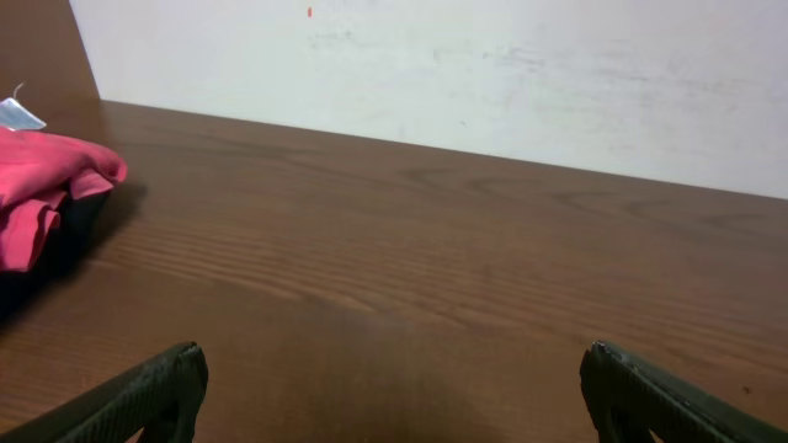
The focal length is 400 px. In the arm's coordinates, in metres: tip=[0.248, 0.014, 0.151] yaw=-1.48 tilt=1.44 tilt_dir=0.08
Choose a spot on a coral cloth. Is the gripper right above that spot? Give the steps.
Coral cloth: pixel (53, 165)
Going straight down, the gripper lands: below the image
Gap right in the image ≈ -0.263 m
Gap up in the image ≈ 0.222 m
Image right, in the arm's axes = (cos(yaw), sin(yaw)) = (cos(-1.48), sin(-1.48)) = (0.091, -0.996)
Image up, in the arm's axes = (-sin(yaw), cos(yaw)) = (0.996, 0.091)
Move = gap right × image right + gap up × image up = -0.263 × (0.091, -0.996) + 0.222 × (0.996, 0.091) = (0.197, 0.282) m
New position = tip + move = (0.248, 0.014) + (0.197, 0.282) = (0.445, 0.296) m
Length of the move = √(0.197² + 0.282²) = 0.344 m
Lined up (within 0.02 m)? 0.344 ≥ 0.02, so no
